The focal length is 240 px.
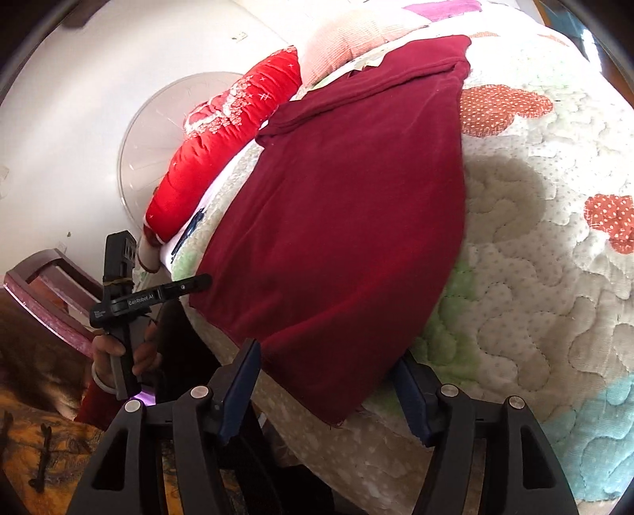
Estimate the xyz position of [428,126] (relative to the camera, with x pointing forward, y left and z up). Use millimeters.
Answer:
(150, -87, 121)

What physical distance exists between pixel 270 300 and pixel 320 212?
75 mm

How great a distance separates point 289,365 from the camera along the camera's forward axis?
0.402 ft

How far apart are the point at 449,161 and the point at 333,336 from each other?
13.0 cm

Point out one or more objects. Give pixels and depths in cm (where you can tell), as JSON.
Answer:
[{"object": "red duvet", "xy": [222, 146], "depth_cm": 63.4}, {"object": "pink pillow", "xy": [356, 35]}]

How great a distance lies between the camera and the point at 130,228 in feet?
4.081

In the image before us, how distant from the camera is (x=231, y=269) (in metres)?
0.213

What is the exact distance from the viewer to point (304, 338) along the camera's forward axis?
12.3 cm

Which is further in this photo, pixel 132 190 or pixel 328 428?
pixel 132 190

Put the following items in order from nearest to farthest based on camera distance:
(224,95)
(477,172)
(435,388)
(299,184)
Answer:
1. (435,388)
2. (477,172)
3. (299,184)
4. (224,95)

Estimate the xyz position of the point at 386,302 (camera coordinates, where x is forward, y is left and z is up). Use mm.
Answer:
(109, -32, -10)

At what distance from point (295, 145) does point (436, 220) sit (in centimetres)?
26.1

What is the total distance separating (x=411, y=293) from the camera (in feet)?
0.347

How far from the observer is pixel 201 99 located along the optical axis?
1.253 metres

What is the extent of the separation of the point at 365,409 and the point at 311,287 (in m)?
0.077

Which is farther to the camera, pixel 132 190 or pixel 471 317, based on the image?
pixel 132 190

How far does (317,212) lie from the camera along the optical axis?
183 millimetres

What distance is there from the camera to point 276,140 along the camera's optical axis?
393 millimetres
